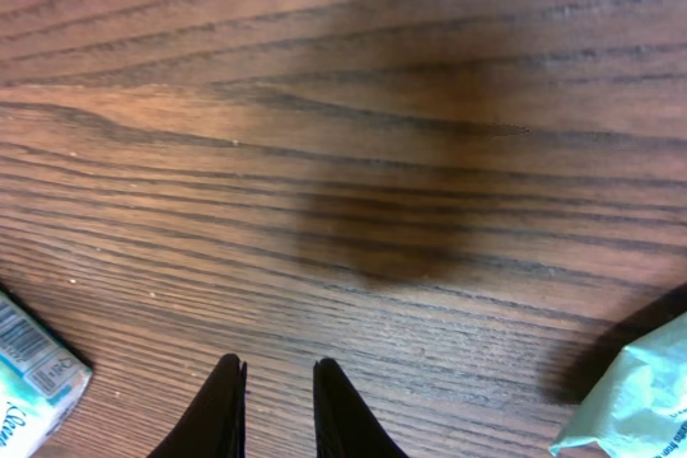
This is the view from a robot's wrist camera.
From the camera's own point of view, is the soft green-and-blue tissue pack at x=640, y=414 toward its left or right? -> Right
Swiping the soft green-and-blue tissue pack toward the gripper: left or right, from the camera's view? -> Left
